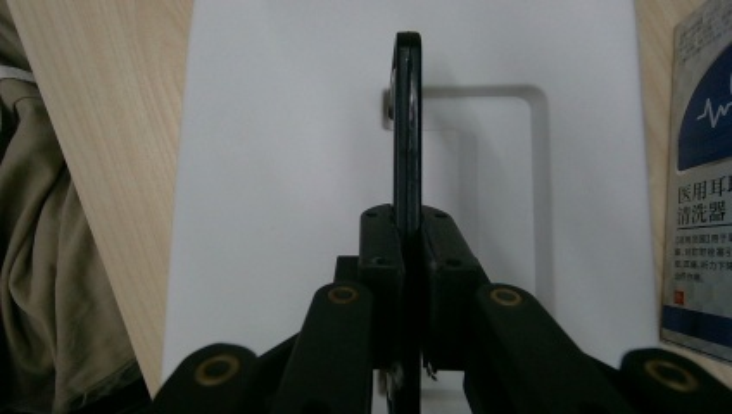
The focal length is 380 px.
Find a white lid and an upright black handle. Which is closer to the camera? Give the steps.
White lid: pixel (277, 173), depth ≈ 14.6 cm
Upright black handle: pixel (408, 121), depth ≈ 9.2 cm
Comparison: 9.2 < 14.6
Answer: upright black handle
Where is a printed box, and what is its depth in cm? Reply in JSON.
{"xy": [700, 214], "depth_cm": 13.6}
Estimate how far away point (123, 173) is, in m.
0.180
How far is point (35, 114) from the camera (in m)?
0.275
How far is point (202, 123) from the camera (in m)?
0.148
